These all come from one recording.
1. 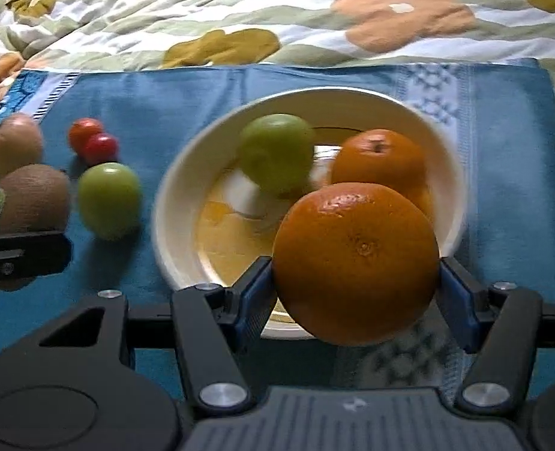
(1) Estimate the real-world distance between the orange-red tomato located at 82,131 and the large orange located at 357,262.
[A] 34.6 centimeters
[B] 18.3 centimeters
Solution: A
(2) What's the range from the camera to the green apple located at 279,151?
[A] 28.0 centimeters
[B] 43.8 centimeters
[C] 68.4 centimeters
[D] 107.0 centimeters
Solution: A
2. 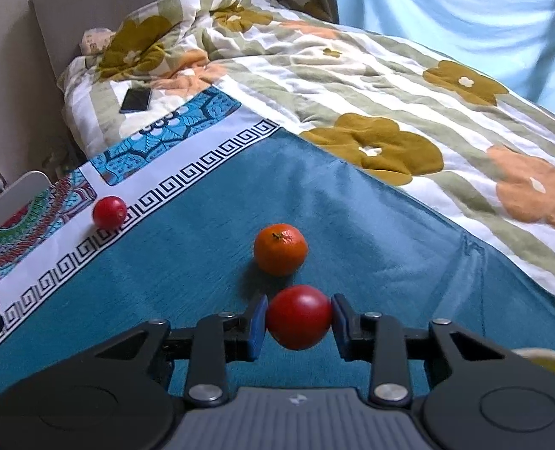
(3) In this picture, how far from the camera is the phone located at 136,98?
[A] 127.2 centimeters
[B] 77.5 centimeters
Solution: B
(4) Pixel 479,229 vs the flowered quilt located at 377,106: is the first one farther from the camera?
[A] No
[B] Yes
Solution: A
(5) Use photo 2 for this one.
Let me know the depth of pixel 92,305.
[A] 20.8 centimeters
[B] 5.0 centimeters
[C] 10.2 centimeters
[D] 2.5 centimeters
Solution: A
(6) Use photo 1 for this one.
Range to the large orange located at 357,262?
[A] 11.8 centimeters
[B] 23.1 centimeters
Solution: A
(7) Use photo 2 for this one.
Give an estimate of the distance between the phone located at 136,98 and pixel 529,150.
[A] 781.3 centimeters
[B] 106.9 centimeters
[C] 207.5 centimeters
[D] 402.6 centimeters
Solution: B
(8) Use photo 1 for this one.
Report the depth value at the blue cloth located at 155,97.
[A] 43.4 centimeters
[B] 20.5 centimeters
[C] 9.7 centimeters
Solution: A
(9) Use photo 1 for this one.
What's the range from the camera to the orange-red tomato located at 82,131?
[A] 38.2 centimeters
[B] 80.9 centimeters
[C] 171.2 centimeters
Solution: A
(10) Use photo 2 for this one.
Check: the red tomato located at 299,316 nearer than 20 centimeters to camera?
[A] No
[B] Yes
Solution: B
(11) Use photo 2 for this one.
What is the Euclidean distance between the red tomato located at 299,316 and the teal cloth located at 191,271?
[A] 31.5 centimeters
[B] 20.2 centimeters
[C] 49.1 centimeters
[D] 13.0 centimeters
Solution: D
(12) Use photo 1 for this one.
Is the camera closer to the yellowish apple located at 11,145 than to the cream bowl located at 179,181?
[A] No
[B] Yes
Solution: A
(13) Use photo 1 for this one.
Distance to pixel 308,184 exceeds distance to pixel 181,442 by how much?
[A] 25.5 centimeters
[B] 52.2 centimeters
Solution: A
